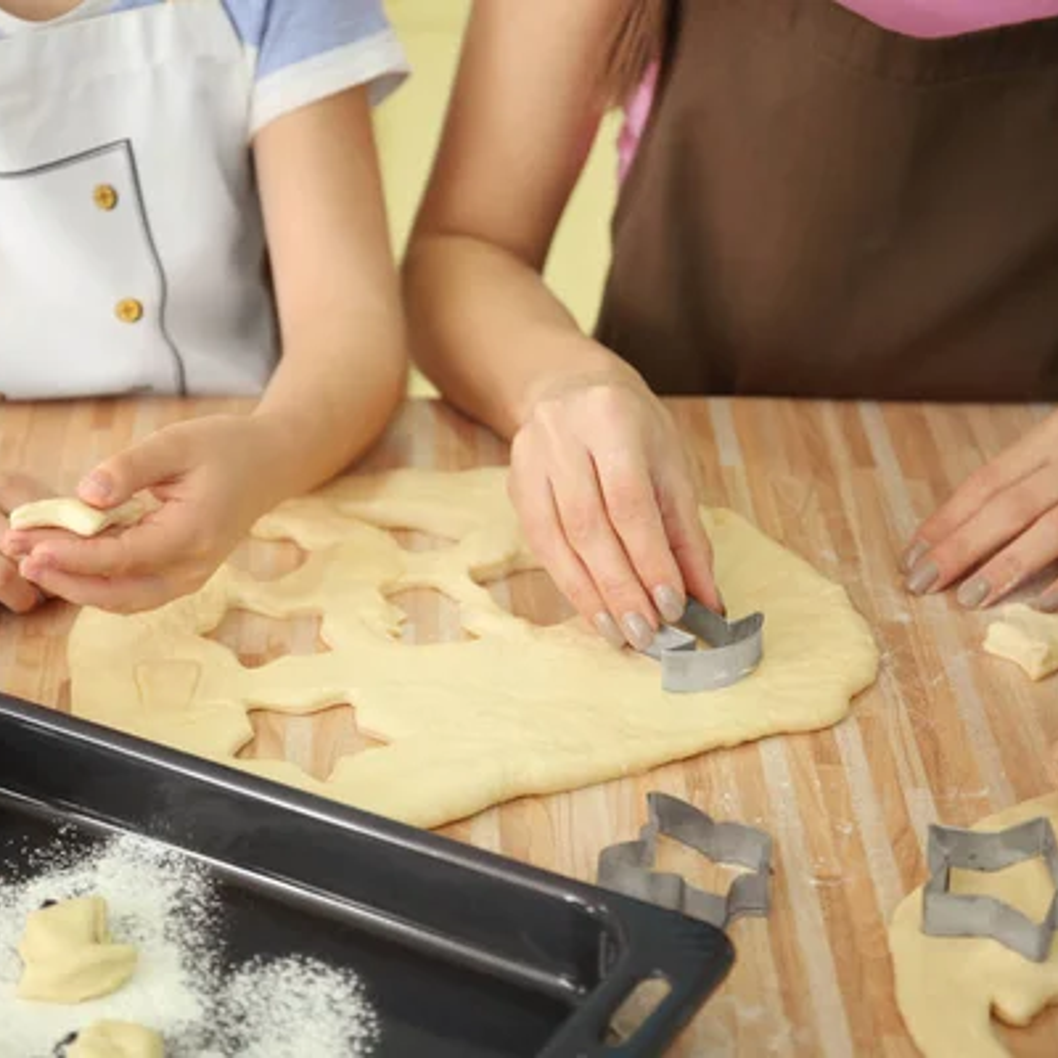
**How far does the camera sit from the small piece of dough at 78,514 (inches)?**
52.4 in

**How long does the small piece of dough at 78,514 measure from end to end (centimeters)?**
6.6 cm

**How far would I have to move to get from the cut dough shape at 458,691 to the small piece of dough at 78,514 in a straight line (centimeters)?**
19.6 cm

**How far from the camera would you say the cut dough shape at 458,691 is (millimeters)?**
1369 mm

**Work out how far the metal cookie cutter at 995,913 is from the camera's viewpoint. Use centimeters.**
121.3 cm

